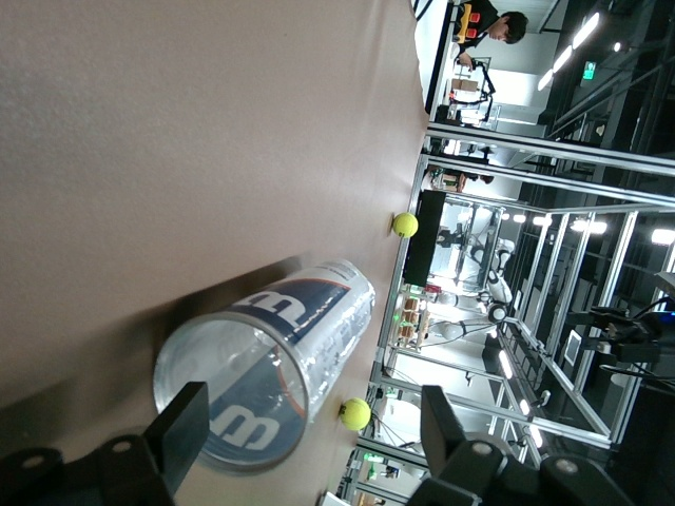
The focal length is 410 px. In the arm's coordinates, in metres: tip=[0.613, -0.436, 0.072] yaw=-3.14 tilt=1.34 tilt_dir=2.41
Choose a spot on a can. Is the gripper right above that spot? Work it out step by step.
Can: at (270, 355)
Going straight down, the gripper lands at: (150, 363)
Gap right in the picture ≈ 0.047 m
Gap up in the picture ≈ -0.053 m
Picture right, in the arm's axes = (cos(yaw), sin(yaw)) = (cos(-3.14), sin(-3.14)) = (-1.000, -0.002)
Picture up, in the arm's axes = (-sin(yaw), cos(yaw)) = (0.002, -1.000)
Move = gap right × picture right + gap up × picture up = 0.047 × (-1.000, -0.002) + (-0.053) × (0.002, -1.000) = (-0.047, 0.053) m
Target = tip + move = (0.613, -0.436) + (-0.047, 0.053) = (0.566, -0.383) m
Length of the move = √((-0.047)² + 0.053²) = 0.071 m
Lined up (within 0.02 m)? 0.071 ≥ 0.02, so no
